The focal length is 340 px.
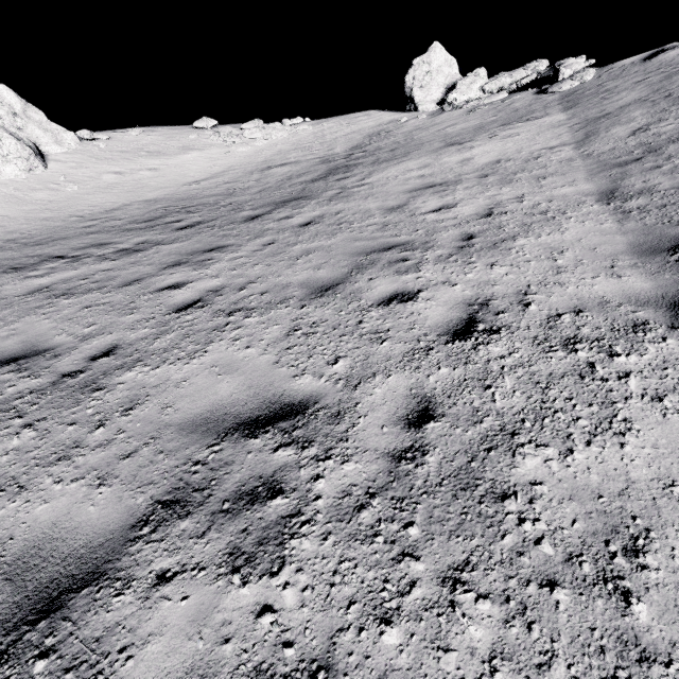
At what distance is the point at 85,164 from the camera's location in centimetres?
1756

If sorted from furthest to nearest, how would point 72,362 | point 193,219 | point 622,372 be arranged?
point 193,219 > point 72,362 > point 622,372

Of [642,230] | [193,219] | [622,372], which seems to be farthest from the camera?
[193,219]

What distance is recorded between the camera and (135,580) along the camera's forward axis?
2074 mm

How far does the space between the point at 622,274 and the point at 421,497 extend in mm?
3956

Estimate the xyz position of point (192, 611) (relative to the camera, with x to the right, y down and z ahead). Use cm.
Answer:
(-82, 152, 190)

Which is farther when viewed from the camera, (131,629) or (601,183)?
(601,183)

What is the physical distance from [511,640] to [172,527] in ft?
6.91

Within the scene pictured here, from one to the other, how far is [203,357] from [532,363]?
11.6ft

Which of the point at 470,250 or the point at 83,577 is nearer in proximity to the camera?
the point at 83,577

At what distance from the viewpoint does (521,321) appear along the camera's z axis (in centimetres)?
370

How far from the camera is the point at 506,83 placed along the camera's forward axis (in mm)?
17797

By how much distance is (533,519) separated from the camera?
209 centimetres

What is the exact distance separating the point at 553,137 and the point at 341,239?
818cm

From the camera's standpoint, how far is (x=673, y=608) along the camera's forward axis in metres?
1.67

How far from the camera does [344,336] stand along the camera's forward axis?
3.95 m

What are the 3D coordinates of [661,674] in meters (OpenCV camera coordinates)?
(1.41, 1.47, 1.49)

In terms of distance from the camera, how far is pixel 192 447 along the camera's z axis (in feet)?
9.61

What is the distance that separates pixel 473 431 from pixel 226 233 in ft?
26.3

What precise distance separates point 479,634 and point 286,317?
3595 mm

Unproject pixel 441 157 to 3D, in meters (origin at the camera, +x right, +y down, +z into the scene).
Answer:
(3.36, -5.98, 11.16)

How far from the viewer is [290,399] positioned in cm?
324

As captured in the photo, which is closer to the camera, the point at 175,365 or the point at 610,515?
the point at 610,515
